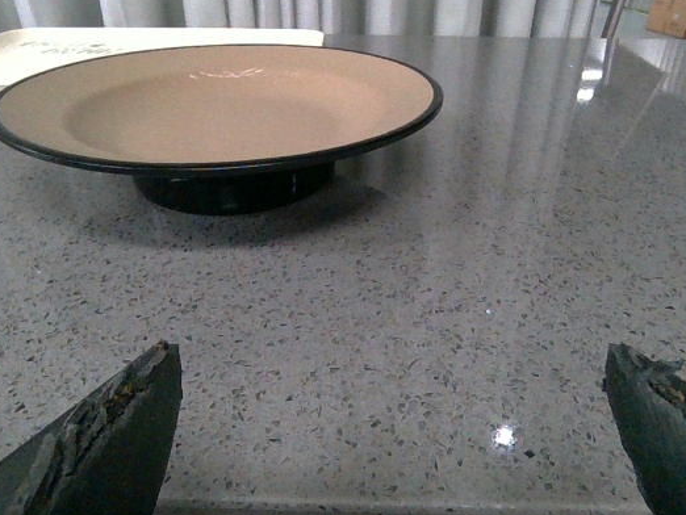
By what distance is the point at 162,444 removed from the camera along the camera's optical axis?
0.095m

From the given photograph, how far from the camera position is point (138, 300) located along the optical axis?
0.635 feet

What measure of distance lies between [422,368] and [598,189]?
17.7 centimetres

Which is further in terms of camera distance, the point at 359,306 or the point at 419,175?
the point at 419,175

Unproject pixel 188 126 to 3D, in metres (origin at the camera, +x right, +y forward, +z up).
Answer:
(-0.092, 0.310, 0.078)

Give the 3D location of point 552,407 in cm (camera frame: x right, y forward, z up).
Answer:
(6.1, 15.3, -4.4)

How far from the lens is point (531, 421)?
0.149 metres

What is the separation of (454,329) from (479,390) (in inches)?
1.12

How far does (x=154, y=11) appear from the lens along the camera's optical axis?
69.2 cm

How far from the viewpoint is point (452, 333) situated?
18.0cm

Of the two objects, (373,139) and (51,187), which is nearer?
(373,139)

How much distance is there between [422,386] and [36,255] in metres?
0.169

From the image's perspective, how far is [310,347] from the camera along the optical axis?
0.568ft

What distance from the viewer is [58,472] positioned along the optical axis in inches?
2.65

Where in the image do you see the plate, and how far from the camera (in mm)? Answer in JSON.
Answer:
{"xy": [214, 103], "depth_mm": 335}

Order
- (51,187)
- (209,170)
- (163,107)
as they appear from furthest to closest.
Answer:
(163,107), (51,187), (209,170)

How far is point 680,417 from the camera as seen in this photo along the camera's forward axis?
81mm

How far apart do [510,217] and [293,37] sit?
45.7 cm
